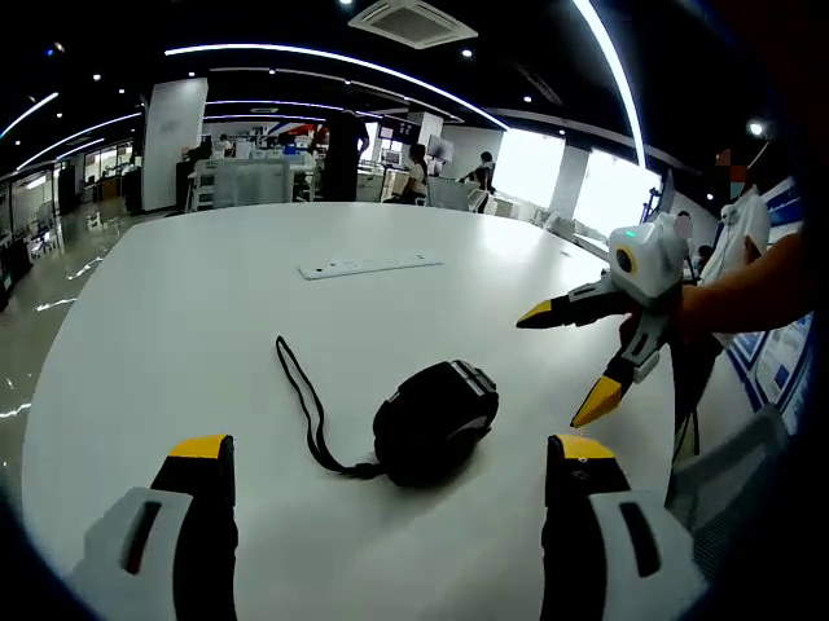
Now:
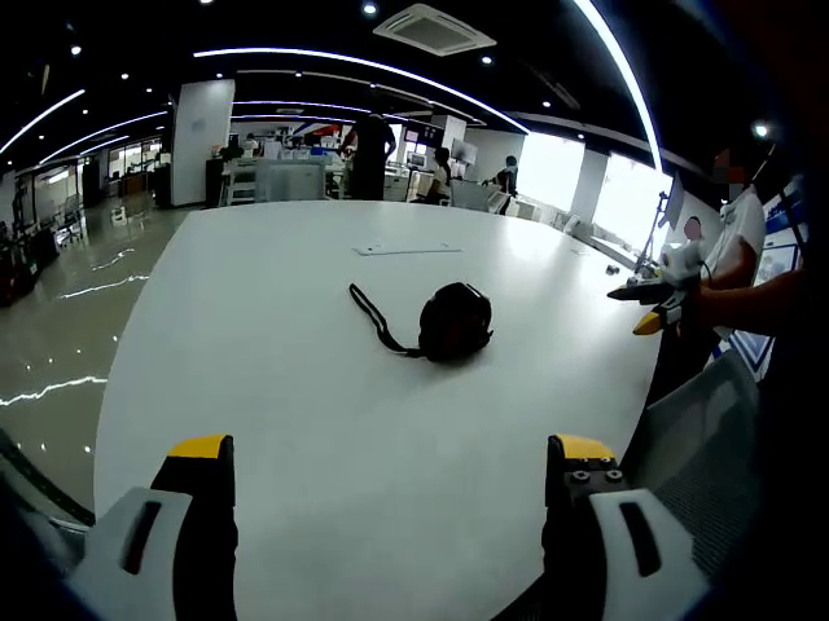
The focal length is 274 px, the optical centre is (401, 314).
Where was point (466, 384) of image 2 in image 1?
[454, 520]
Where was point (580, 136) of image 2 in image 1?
[561, 132]
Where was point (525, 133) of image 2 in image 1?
[503, 130]
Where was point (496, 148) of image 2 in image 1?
[473, 144]
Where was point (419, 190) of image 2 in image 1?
[393, 189]
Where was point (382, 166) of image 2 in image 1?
[355, 164]
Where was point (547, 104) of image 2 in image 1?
[528, 99]
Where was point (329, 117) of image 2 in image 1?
[305, 116]
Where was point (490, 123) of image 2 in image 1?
[468, 120]
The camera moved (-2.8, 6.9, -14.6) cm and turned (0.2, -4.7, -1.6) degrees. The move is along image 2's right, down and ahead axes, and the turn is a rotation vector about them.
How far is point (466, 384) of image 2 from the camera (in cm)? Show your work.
Same point in image 1: (454, 520)
Lens distortion: too large to triangulate
Depth ~ 29.3 cm
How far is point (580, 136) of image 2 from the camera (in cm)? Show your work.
Same point in image 1: (561, 132)
Lens distortion: too large to triangulate
Depth ~ 382.9 cm
